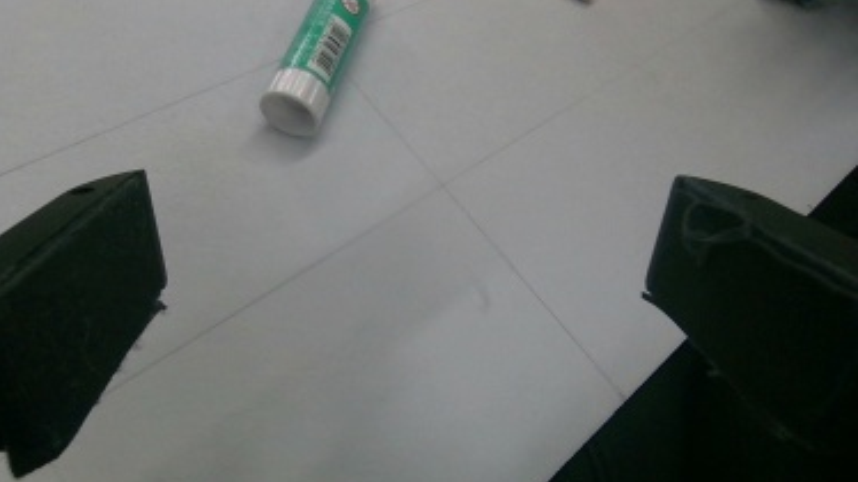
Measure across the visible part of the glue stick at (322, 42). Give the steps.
Real size ≈ 2.2 cm
Edge pixels: (298, 30), (347, 55)
Size in pixels = √((347 - 298)² + (55 - 30)²) = 55 px
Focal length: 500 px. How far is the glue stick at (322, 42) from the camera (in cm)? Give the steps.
Depth = focal length · real size / size in pixels = 500 · 2.2 / 55 = 20.0 cm
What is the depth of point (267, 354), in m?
0.170
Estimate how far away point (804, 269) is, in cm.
5.9
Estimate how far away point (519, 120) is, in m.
0.234
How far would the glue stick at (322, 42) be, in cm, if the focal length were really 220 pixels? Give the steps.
Depth = focal length · real size / size in pixels = 220 · 2.2 / 55 = 8.8 cm
